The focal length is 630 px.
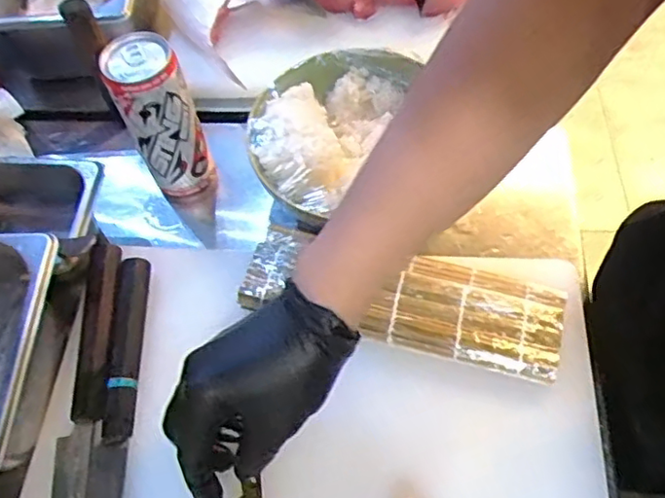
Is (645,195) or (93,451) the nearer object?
(93,451)

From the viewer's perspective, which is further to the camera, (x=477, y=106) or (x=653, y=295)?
(x=653, y=295)

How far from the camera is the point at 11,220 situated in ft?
1.810

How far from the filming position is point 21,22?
1.879ft

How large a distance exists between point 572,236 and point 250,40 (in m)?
0.360

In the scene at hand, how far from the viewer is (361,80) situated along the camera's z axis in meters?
0.561

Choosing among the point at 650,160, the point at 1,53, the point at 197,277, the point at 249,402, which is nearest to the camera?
the point at 249,402

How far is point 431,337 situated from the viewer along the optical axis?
460mm

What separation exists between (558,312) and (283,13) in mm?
373

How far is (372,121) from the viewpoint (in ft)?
1.828

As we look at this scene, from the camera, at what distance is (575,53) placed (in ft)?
1.146

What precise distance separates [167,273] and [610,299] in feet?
1.118

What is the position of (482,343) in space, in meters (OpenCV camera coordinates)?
(0.108, 0.068, 0.456)

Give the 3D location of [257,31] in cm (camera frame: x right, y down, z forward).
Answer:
(-7.4, -21.5, 62.8)

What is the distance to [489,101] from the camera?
34.2 cm

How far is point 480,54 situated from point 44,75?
48.8 centimetres

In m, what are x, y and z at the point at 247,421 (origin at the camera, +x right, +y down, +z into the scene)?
(-0.051, 0.104, 0.381)

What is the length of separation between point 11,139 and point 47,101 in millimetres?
92

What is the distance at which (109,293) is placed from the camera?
0.480m

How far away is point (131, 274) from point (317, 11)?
1.042ft

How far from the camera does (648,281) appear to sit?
427 mm

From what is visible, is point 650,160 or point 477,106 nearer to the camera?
point 477,106

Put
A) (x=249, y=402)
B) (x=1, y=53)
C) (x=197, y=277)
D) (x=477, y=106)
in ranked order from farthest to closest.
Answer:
(x=1, y=53), (x=197, y=277), (x=249, y=402), (x=477, y=106)
